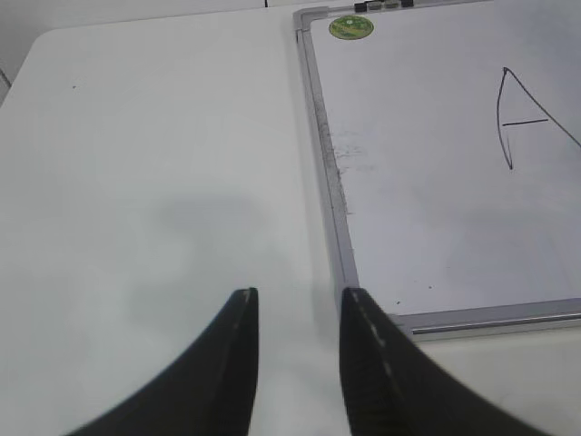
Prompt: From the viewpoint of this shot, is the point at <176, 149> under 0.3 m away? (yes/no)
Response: no

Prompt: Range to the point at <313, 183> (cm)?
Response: Depth: 42.4 cm.

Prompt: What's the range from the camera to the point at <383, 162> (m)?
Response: About 0.432 m from the camera.

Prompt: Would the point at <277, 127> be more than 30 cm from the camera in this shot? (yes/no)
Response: yes

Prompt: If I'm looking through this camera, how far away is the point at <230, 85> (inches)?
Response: 20.8 in or so.

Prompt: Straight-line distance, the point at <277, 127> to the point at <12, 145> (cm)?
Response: They're about 28.3 cm apart.

